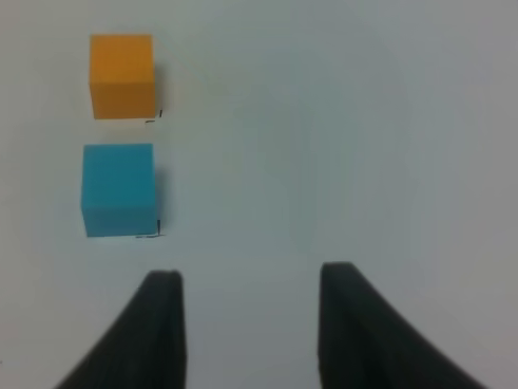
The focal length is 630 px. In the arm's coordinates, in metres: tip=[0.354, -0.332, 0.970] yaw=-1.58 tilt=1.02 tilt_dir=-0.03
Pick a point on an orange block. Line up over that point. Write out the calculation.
Orange block: pixel (121, 75)
Spot straight below the gripper: below the image
Gap right in the image ≈ -0.060 m
Gap up in the image ≈ 0.221 m
Image right, in the arm's axes = (cos(yaw), sin(yaw)) = (cos(-1.58), sin(-1.58)) = (-0.009, -1.000)
Image up, in the arm's axes = (-sin(yaw), cos(yaw)) = (1.000, -0.009)
Move = gap right × image right + gap up × image up = -0.060 × (-0.009, -1.000) + 0.221 × (1.000, -0.009) = (0.222, 0.058) m
New position = tip + move = (0.354, -0.332) + (0.222, 0.058) = (0.576, -0.274) m
Distance to move = √(0.222² + 0.058²) = 0.229 m
Lined up before moving (within 0.02 m)? 0.229 ≥ 0.02, so no
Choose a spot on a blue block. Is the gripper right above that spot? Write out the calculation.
Blue block: pixel (117, 188)
Spot straight below the gripper: below the image
Gap right in the image ≈ -0.057 m
Gap up in the image ≈ 0.141 m
Image right, in the arm's axes = (cos(yaw), sin(yaw)) = (cos(-1.58), sin(-1.58)) = (-0.009, -1.000)
Image up, in the arm's axes = (-sin(yaw), cos(yaw)) = (1.000, -0.009)
Move = gap right × image right + gap up × image up = -0.057 × (-0.009, -1.000) + 0.141 × (1.000, -0.009) = (0.142, 0.056) m
New position = tip + move = (0.354, -0.332) + (0.142, 0.056) = (0.496, -0.276) m
Distance to move = √(0.142² + 0.056²) = 0.153 m
Lined up (within 0.02 m)? 0.153 ≥ 0.02, so no
